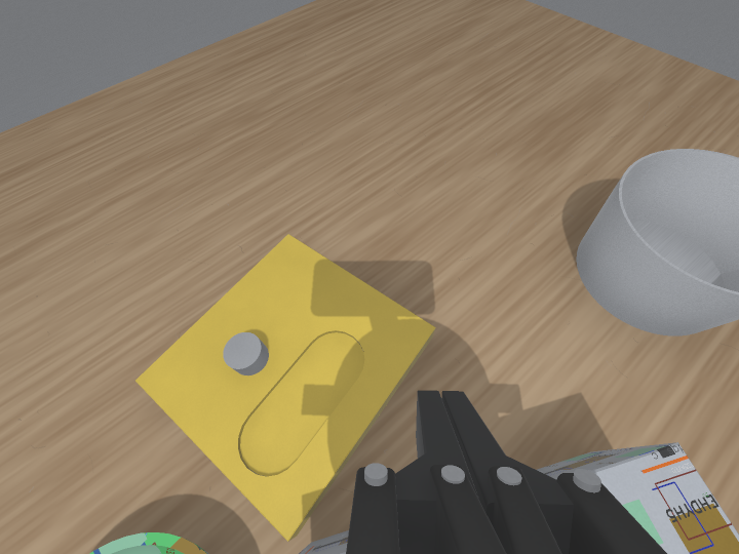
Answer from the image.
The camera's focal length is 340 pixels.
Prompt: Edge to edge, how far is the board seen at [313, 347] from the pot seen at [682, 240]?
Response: 0.114 m.

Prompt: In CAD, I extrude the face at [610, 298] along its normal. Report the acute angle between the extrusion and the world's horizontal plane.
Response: 6°.

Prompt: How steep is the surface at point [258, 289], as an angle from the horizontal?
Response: 0°.

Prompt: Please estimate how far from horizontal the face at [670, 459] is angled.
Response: 0°.

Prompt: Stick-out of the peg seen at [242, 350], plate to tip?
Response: 0.015 m.

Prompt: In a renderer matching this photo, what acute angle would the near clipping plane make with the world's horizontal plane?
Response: 30°.

